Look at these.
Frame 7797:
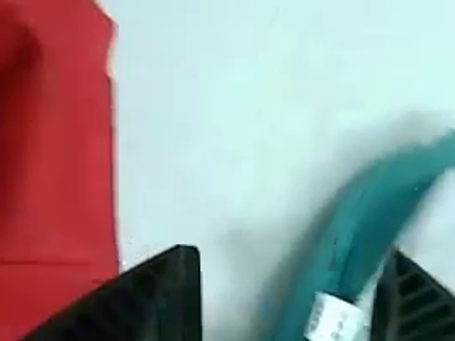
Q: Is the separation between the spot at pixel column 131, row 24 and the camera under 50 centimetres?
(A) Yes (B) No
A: A
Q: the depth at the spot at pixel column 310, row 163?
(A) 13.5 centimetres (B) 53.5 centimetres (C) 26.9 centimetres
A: C
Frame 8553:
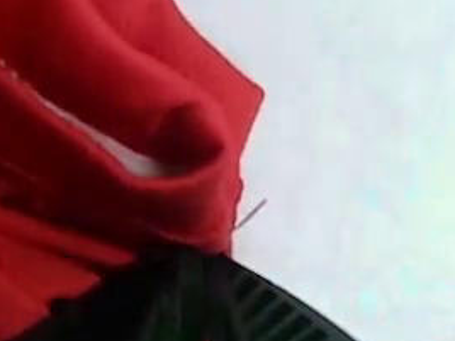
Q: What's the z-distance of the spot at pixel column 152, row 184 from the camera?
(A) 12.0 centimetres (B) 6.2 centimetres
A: A
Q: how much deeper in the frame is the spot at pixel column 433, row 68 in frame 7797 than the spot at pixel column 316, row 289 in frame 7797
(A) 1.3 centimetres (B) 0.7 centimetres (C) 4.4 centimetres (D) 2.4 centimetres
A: C
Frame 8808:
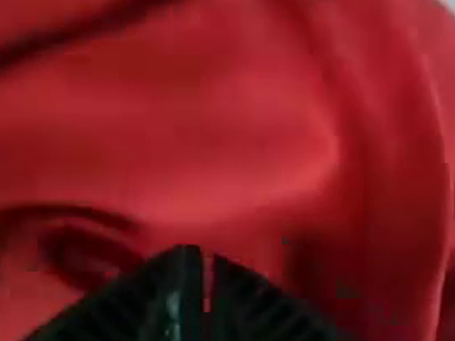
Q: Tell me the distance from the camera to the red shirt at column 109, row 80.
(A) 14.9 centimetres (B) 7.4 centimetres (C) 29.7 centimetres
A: A
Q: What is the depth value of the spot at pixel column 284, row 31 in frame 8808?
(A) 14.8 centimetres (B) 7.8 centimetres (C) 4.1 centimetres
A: A
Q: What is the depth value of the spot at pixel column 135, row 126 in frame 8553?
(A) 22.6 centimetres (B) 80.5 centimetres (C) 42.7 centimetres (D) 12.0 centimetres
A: D
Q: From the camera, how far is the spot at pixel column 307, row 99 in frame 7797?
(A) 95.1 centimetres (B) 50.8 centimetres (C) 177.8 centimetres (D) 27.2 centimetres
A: D
